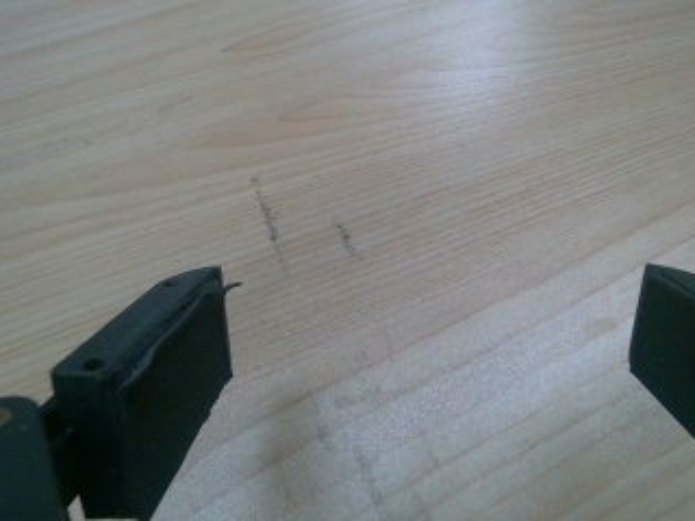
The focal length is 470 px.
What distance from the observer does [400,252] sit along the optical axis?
0.15m

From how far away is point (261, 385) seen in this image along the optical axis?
0.421 ft

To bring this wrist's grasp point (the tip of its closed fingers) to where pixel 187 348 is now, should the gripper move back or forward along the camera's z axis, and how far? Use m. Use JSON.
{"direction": "back", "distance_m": 0.034}

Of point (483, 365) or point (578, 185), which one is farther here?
point (578, 185)

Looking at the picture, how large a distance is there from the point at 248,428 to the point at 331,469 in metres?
0.02

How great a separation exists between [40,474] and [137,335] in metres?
0.02

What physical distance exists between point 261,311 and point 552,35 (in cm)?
17.0

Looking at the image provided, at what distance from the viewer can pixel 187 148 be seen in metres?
0.18

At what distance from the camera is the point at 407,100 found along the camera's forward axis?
0.18 metres

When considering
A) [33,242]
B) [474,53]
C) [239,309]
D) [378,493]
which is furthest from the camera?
[474,53]

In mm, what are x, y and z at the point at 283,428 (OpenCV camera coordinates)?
(-16, 43, 121)

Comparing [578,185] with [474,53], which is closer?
[578,185]

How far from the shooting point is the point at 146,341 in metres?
0.07

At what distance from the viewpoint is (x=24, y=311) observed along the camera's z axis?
14.9 cm

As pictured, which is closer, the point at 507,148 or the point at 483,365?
the point at 483,365

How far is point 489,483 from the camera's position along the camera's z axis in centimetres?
10.9

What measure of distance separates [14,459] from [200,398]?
0.106 feet

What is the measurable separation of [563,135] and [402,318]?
0.09 m

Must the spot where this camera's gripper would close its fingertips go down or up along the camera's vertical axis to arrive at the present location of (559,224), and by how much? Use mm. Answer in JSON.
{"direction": "up", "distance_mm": 19}

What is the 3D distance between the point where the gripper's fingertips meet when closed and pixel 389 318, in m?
0.02

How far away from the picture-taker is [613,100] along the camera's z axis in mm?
173

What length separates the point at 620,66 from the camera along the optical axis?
0.18 meters

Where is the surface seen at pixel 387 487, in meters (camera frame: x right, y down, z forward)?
(0.010, 0.054, 0.111)

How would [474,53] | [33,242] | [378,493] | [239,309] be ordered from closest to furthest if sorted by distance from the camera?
[378,493]
[239,309]
[33,242]
[474,53]

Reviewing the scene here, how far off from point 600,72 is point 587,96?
0.64 inches

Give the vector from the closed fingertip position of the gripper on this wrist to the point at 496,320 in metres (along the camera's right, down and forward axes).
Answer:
(0.025, 0.009, 0.018)

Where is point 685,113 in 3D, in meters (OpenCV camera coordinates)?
(0.126, -0.055, 0.166)
